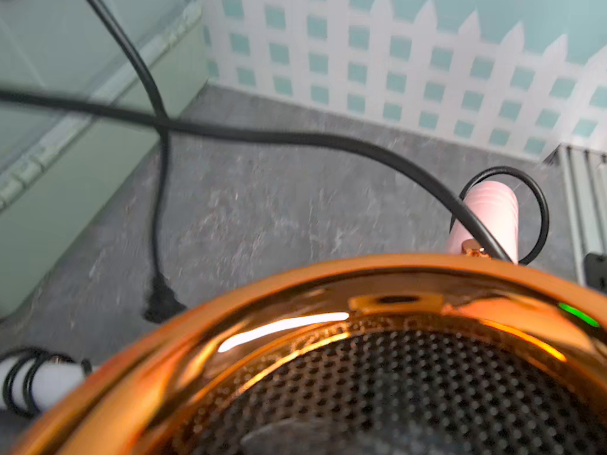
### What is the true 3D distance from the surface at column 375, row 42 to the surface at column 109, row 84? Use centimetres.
32.9 cm

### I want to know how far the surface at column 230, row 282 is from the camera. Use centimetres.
43.9 cm

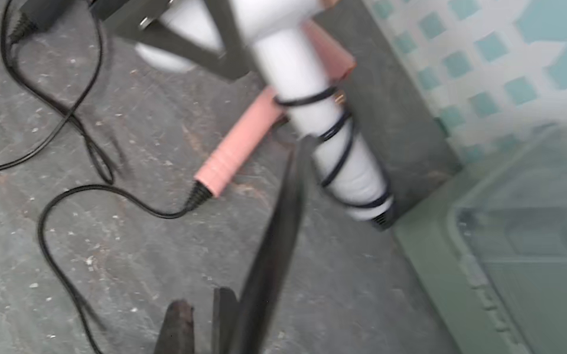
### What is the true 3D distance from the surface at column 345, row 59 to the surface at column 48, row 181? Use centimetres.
35.6 cm

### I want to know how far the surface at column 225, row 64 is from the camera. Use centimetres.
21.5 cm

